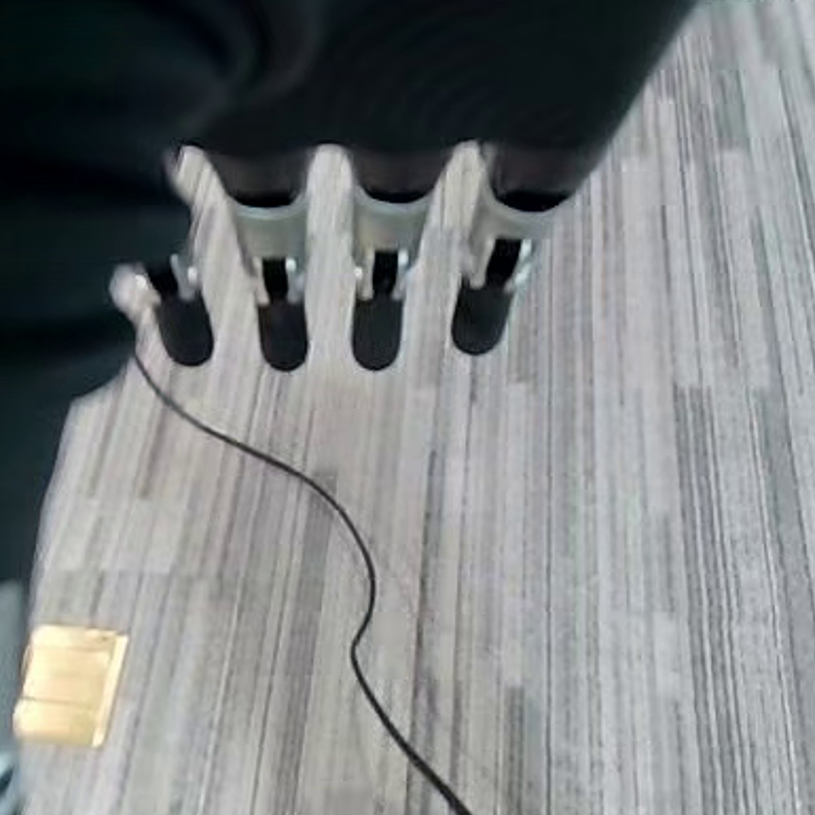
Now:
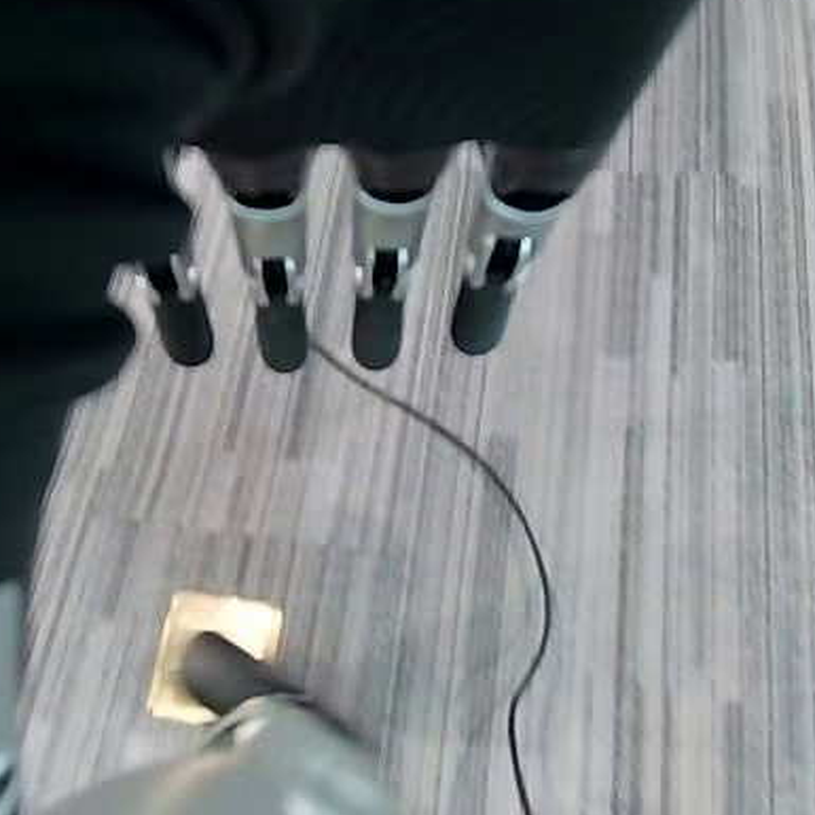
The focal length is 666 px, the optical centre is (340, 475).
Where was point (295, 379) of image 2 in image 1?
[151, 428]
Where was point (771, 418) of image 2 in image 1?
[557, 431]
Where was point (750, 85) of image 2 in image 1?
hidden
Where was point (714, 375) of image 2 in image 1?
[507, 397]
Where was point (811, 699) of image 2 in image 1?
[586, 681]
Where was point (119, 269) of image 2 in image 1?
on the gripper
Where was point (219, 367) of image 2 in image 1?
[85, 427]
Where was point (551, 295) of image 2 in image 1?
hidden
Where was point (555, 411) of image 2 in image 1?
[370, 441]
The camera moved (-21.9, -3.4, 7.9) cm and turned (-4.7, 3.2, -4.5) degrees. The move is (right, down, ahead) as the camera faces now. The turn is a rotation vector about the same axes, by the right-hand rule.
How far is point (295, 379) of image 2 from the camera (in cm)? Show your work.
Match in image 1: (151, 428)
Lens distortion: small
With the camera's turn undone = (151, 428) rotated by (4.7, -3.2, 4.5) degrees = (115, 355)
Parallax in x = 115 - 295 = -180 px
Pixels from centre = 115 - 340 = -225 px
Depth = (focal length × move right - pixels from centre × move ahead) / parallax = (666 × (-21.9) - (-225) × 7.9) / (-180) = (-14585.4 - (-1777.5)) / (-180) = -12807.9 / (-180) = 71.2 cm
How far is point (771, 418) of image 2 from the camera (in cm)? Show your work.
Match in image 1: (557, 431)
Lens distortion: small
With the camera's turn undone = (557, 431) rotated by (4.7, -3.2, 4.5) degrees = (523, 393)
Parallax in x = 523 - 771 = -248 px
Pixels from centre = 523 - 340 = 183 px
Depth = (focal length × move right - pixels from centre × move ahead) / parallax = (666 × (-21.9) - 183 × 7.9) / (-248) = (-14585.4 - 1445.7) / (-248) = -16031.1 / (-248) = 64.6 cm
